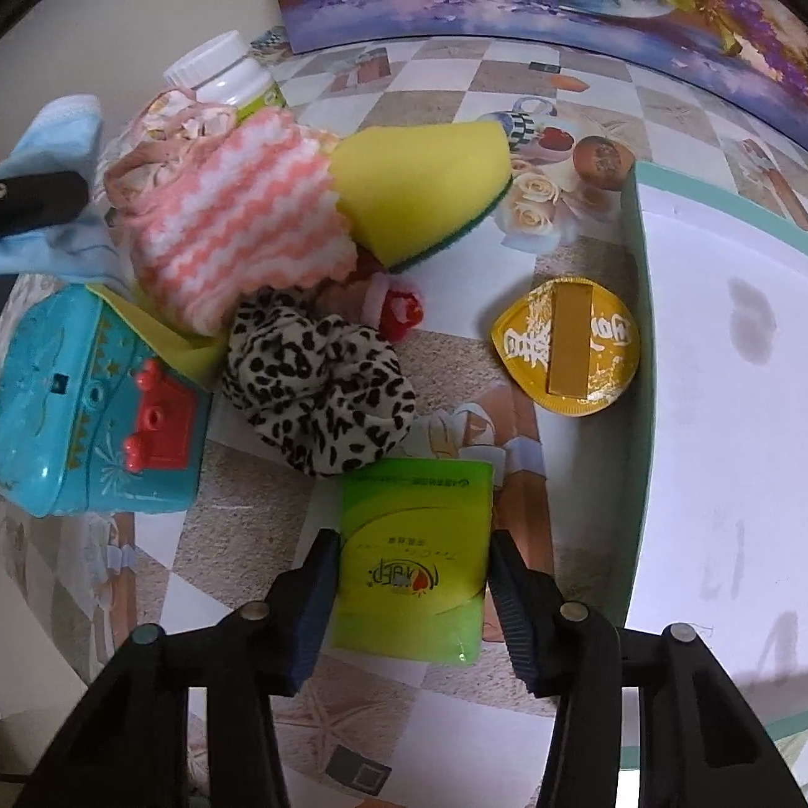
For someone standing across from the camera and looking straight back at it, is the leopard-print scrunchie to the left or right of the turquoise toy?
left
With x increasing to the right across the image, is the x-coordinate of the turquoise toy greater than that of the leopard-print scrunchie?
no
